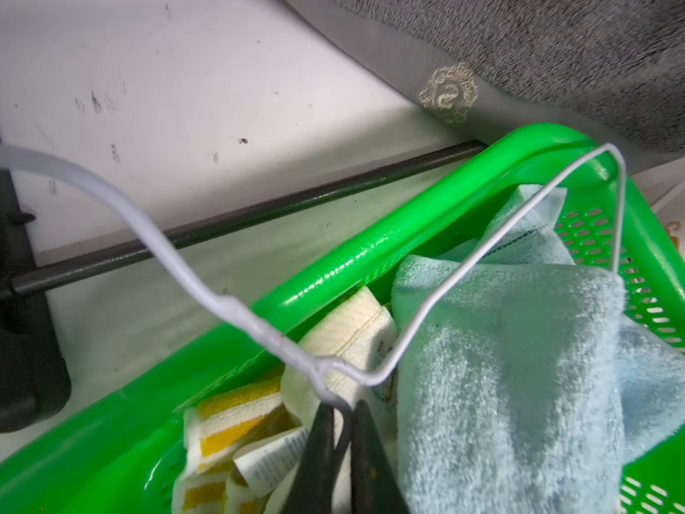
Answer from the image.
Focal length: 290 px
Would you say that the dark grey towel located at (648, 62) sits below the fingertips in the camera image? No.
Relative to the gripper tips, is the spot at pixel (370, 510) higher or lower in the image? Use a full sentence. The spot at pixel (370, 510) is lower in the image.
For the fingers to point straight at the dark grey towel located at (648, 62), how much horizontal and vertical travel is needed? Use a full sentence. To aim the arm at the dark grey towel located at (648, 62), jog it 0.190 meters to the right and 0.102 meters up.
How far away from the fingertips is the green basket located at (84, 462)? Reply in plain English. Straight-line range from the fingertips to the green basket located at (84, 462): 0.083 meters.
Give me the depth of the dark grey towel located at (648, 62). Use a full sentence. The picture puts the dark grey towel located at (648, 62) at a depth of 0.181 meters.
